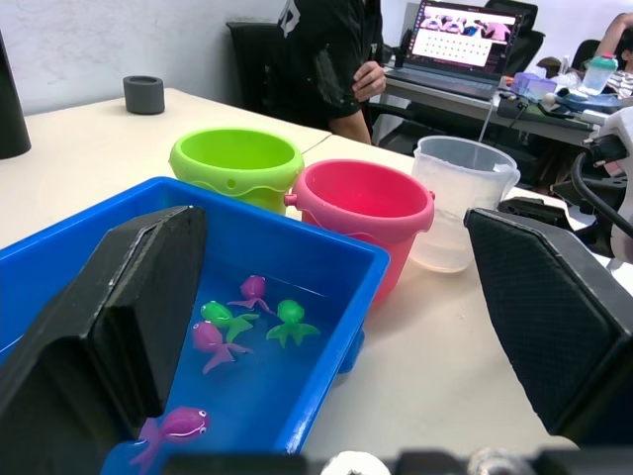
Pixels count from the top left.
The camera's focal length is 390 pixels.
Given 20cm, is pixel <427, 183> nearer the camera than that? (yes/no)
no

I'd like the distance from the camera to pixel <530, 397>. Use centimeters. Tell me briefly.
The estimated depth of pixel <530, 397> from the camera is 7.3cm.

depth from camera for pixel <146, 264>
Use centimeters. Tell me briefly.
From the viewpoint of this photo, pixel <146, 264> is 6.4cm away.

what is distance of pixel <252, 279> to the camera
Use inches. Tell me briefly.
In camera coordinates, pixel <252, 279> has a depth of 12.0in.

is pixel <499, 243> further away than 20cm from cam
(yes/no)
no

